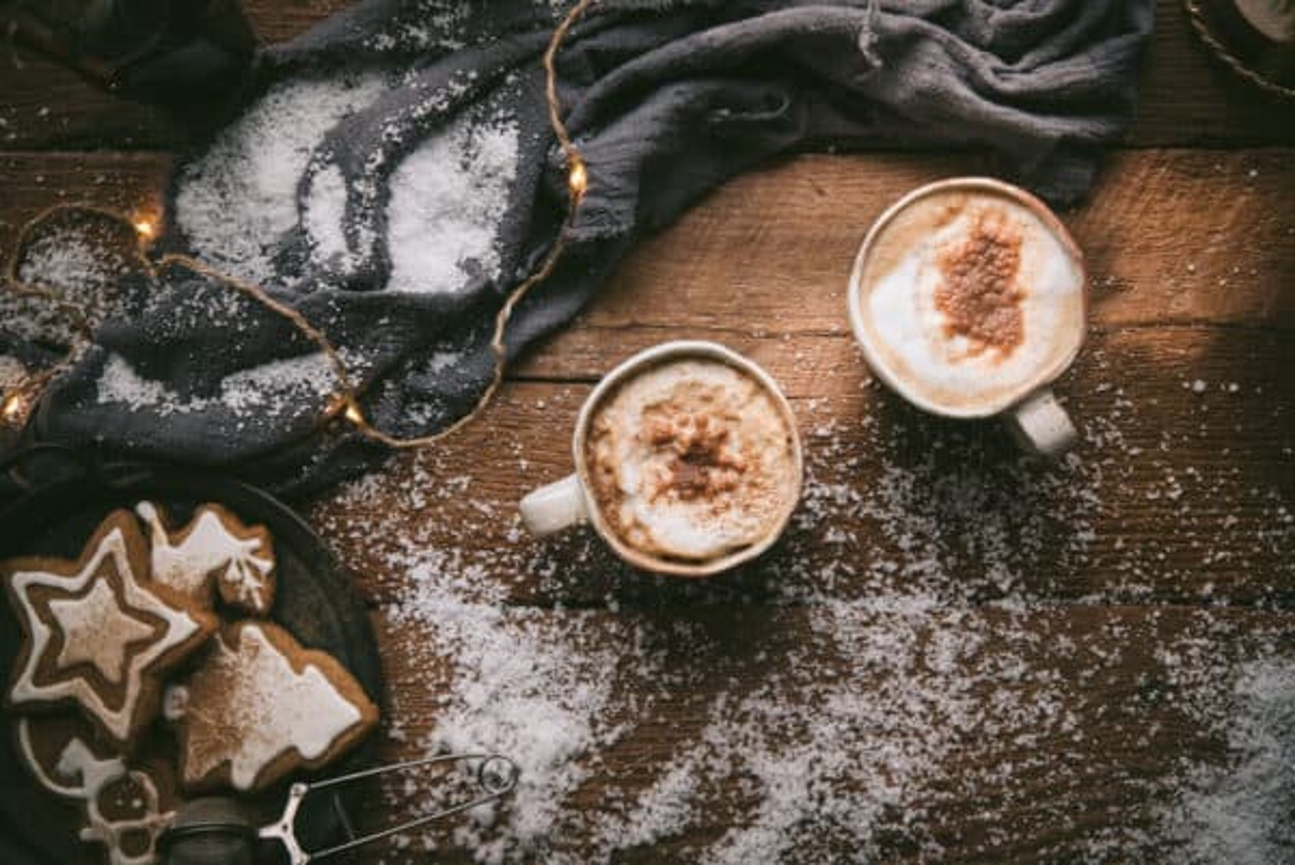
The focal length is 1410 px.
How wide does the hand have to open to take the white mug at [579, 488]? 85 millimeters, roughly.
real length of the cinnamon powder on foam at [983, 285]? It's 55 millimeters long.
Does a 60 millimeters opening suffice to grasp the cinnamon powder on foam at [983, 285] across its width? yes
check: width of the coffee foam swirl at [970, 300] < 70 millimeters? no
